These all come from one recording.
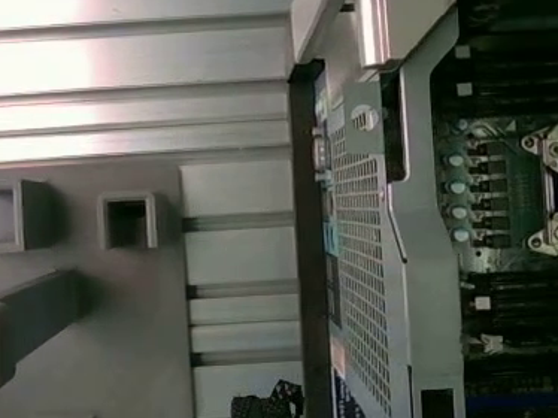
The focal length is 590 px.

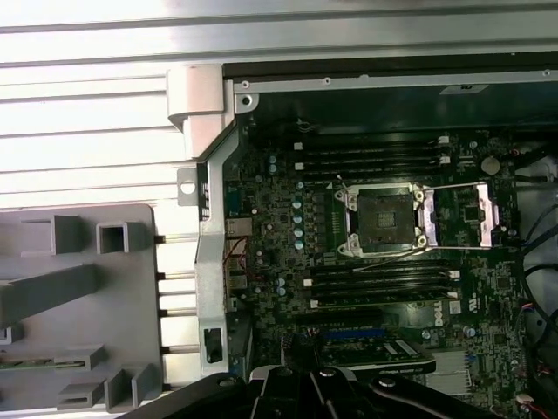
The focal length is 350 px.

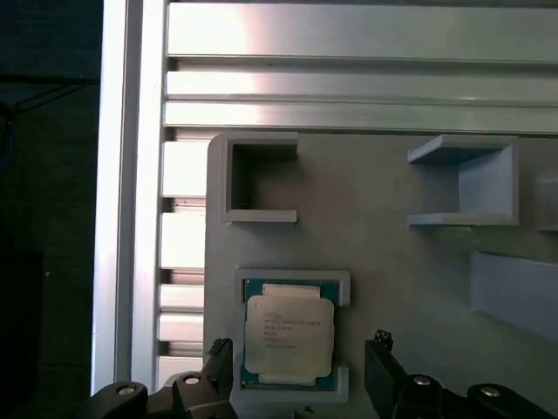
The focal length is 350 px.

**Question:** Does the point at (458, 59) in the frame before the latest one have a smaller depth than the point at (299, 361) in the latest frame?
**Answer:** no

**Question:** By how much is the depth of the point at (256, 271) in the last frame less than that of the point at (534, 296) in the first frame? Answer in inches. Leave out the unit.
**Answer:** 6.7

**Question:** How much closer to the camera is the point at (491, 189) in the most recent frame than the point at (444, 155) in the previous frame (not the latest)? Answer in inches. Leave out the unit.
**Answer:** 7.5

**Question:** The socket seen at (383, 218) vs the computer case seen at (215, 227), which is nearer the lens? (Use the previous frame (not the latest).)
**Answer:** computer case

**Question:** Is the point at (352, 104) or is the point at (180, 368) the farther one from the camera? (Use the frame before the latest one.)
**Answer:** point at (180, 368)

